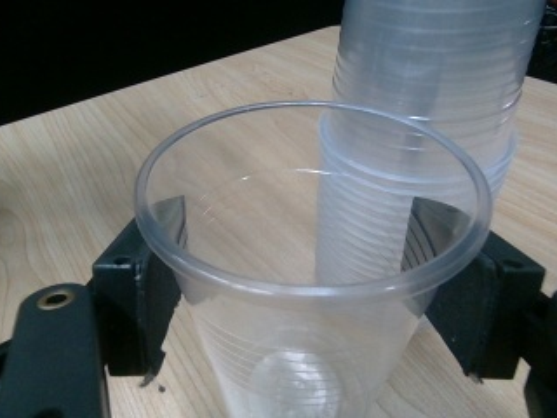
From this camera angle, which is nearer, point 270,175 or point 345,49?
point 270,175

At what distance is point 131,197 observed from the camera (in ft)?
0.88

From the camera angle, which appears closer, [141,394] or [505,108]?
[505,108]

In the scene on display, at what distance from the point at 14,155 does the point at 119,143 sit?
9.1 centimetres

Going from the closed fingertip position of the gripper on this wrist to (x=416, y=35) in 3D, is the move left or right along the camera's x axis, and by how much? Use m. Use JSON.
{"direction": "right", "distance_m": 0.034}

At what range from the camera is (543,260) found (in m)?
0.21

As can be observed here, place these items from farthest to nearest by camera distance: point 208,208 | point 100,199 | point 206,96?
point 206,96, point 100,199, point 208,208

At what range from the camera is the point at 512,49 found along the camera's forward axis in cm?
10.7

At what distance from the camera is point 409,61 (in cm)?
10.8

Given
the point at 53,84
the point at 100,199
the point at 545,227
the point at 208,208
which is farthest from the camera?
the point at 53,84

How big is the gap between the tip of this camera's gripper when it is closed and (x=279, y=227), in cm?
0.8

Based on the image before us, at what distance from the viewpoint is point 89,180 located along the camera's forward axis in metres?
0.29

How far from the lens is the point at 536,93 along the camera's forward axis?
0.36 meters

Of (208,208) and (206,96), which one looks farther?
(206,96)

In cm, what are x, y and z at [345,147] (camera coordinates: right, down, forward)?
(2.1, -2.0, 12.3)

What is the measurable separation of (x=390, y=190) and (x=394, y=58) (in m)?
0.04

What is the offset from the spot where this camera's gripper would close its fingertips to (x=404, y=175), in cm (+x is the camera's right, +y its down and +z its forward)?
(3.6, -1.7, 0.7)

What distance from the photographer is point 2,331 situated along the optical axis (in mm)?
187

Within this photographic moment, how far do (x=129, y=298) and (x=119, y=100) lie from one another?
387 mm

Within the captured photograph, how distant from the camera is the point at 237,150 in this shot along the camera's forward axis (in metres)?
0.09

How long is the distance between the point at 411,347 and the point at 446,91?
0.12 meters

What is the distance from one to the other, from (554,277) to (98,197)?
0.29 m

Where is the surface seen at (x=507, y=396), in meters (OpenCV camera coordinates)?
(0.094, 0.077, 0.160)

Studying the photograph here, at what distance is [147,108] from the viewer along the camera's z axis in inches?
14.84

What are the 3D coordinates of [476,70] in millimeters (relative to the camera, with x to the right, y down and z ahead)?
(54, -38, 107)

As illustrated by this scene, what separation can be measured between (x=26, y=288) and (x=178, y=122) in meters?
0.20

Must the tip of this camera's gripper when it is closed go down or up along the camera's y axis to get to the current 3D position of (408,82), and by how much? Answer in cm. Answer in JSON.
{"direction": "up", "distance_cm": 4.3}
